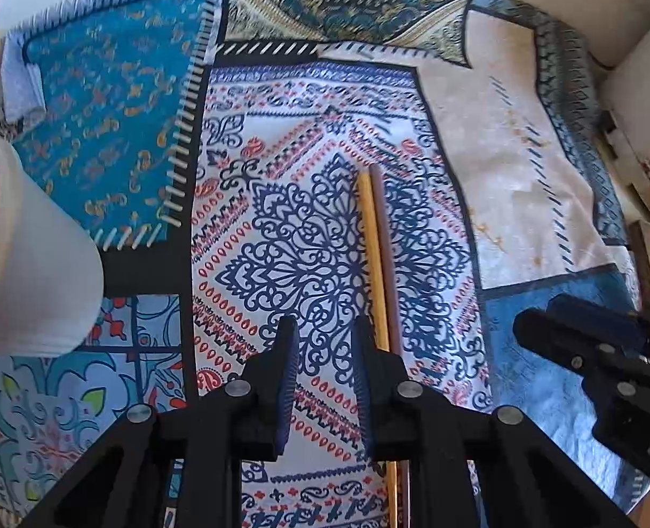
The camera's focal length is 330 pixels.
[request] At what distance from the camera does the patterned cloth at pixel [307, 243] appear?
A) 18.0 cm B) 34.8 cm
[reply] A)
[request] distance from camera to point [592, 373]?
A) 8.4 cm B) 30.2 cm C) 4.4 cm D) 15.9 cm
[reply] A)
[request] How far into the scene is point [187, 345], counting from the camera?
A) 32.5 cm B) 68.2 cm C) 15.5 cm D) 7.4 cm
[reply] C)
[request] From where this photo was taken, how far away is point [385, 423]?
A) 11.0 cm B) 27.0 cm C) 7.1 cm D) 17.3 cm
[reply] C)
